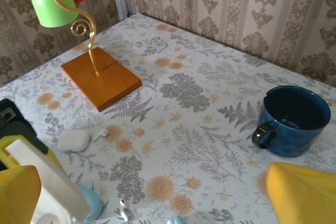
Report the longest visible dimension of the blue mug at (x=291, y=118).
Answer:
About 11.4 cm.
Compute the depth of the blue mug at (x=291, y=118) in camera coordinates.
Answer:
About 39.1 cm.
